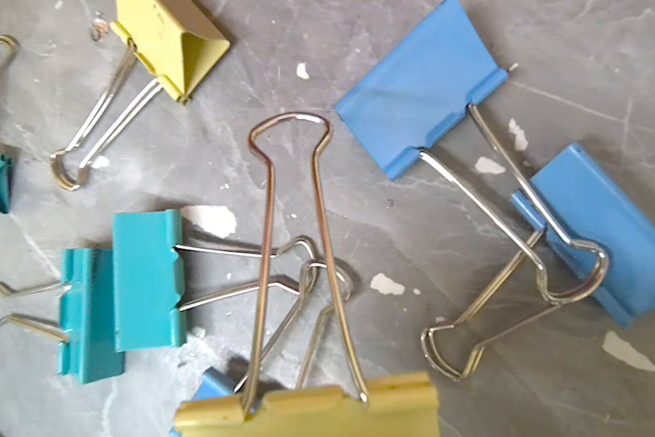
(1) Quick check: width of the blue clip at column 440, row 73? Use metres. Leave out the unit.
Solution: 0.032
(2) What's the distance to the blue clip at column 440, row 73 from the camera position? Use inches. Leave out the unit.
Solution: 6.0
